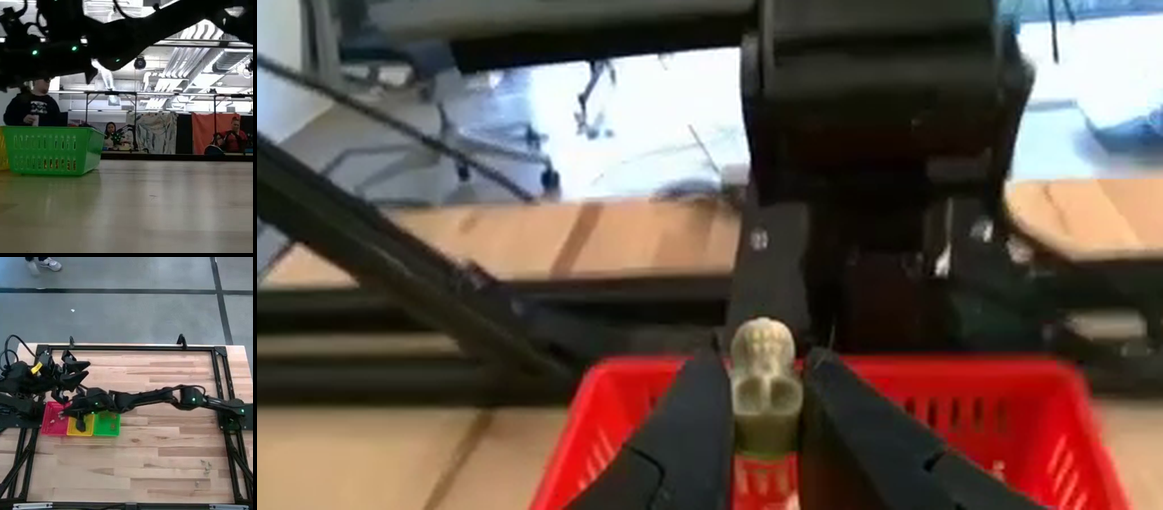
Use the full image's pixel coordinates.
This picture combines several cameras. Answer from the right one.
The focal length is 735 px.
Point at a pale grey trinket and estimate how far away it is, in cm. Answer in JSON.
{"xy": [761, 372], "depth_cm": 9.8}
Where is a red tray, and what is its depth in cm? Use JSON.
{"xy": [1034, 447], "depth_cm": 22.5}
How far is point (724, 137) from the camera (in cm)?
248.7
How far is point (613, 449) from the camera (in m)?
0.236
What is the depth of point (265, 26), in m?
2.873
